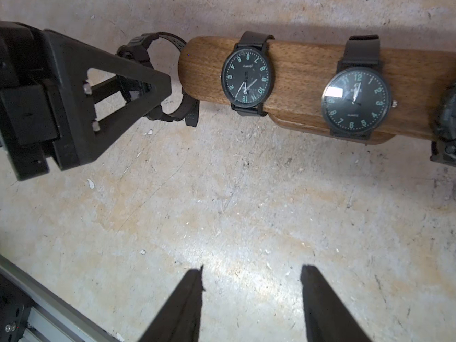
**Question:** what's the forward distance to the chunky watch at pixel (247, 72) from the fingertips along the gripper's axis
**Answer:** 0.115 meters.

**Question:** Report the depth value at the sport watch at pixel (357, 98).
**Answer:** 0.140 meters.

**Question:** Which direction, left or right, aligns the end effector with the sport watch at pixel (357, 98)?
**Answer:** Right.

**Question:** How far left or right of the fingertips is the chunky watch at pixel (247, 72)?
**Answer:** Left: 0.002 meters.

